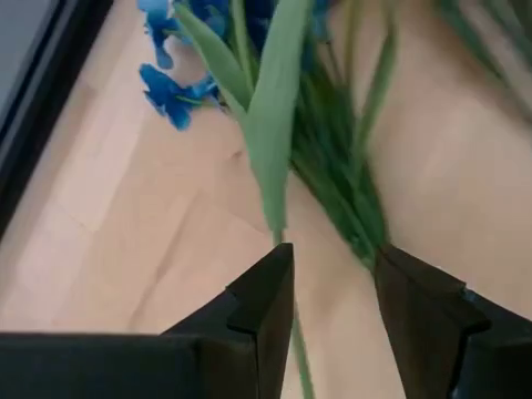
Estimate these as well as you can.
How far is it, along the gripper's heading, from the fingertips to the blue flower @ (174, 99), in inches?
4.1 in more.
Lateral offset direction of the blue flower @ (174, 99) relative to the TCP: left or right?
Left, that's it.
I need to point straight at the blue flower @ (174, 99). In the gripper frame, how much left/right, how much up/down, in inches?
You'd move 3.1 in left and 1.7 in up.
